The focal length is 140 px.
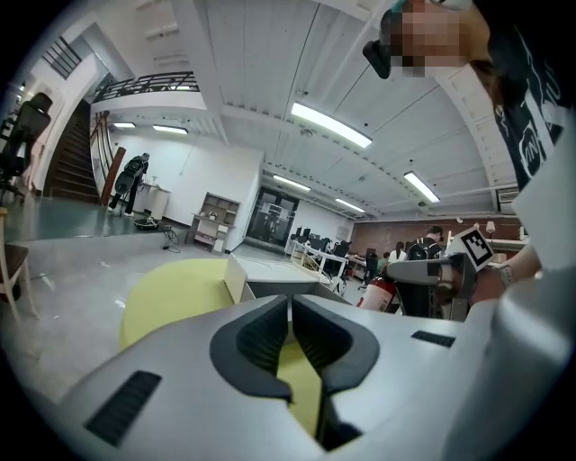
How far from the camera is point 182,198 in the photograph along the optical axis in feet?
9.454

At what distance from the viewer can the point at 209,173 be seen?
3043 mm

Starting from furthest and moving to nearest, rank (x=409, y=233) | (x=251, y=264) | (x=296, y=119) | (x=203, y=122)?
(x=409, y=233)
(x=203, y=122)
(x=296, y=119)
(x=251, y=264)

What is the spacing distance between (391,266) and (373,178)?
3.757 meters

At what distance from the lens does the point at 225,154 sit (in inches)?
123.36

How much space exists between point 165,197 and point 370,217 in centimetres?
659.7

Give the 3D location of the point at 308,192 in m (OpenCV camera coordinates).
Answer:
(0.669, -1.295, 4.513)

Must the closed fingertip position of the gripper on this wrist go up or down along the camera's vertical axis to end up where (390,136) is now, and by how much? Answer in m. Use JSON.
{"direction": "up", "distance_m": 1.604}

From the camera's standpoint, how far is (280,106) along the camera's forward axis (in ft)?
6.045

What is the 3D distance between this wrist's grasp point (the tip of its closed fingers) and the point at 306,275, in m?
0.315

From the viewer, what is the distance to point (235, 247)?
3800 mm

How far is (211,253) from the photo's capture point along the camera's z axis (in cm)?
273.4

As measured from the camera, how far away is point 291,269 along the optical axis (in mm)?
431

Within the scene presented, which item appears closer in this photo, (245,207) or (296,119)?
(296,119)

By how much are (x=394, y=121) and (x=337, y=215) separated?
145.38 inches

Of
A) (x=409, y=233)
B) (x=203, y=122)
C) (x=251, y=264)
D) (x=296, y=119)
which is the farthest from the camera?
(x=409, y=233)

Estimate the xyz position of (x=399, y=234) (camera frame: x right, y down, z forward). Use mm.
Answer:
(3806, 153, 3934)

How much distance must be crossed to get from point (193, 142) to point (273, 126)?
8.065 ft

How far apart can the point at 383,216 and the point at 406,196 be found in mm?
1915

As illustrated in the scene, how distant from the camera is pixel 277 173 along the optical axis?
4.185 metres

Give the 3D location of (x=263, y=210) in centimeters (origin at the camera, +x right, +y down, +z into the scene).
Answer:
(-89.7, -70.4, 472.5)

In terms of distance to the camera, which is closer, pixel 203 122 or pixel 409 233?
pixel 203 122

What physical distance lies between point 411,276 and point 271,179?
15.907 feet

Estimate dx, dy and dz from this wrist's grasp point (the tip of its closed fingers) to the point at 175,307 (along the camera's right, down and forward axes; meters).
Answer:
(-0.212, 0.087, 0.074)

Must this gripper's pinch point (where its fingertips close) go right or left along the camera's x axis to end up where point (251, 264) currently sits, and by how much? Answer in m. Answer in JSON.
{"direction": "left", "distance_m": 0.108}

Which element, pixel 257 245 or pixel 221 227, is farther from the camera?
pixel 257 245

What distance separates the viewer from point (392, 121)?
1.380 meters
